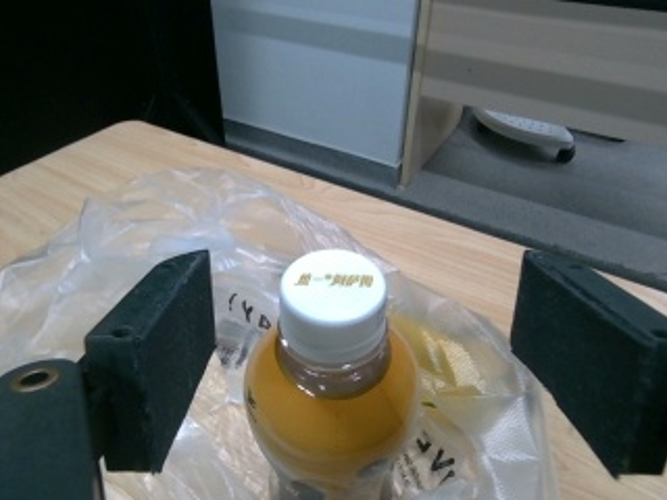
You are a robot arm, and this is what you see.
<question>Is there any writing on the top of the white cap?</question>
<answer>Yes, there is.</answer>
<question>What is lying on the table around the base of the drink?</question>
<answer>A clear plastic bag</answer>
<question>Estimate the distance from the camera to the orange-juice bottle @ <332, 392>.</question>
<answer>130 millimeters</answer>
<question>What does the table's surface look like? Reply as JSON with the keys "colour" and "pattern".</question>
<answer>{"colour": "light brown", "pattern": "wood grain"}</answer>
